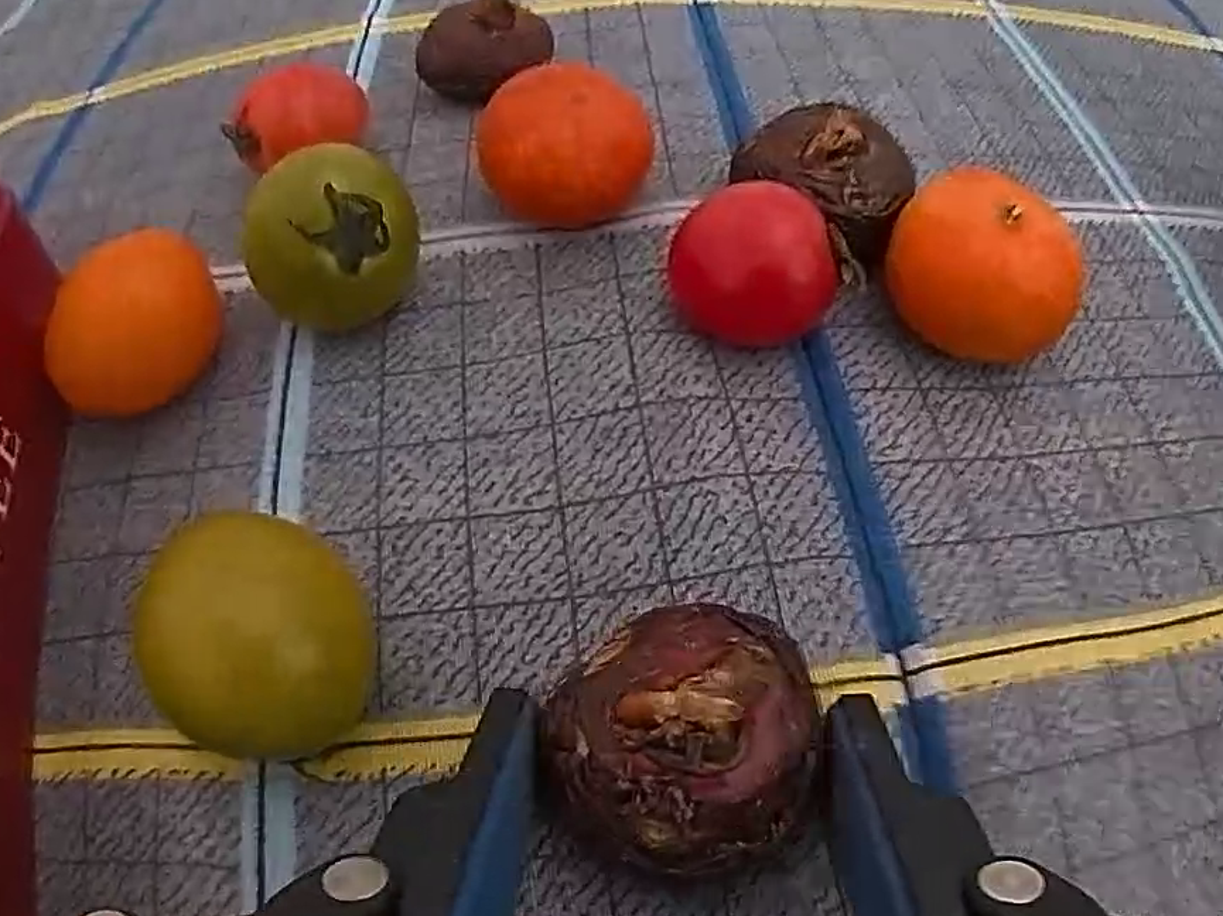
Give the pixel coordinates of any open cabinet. I don't see any open cabinet in this image.
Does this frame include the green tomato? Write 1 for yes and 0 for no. 1
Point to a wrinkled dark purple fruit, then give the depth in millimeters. (683, 776), 102 mm
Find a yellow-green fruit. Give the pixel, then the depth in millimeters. (255, 635), 103 mm
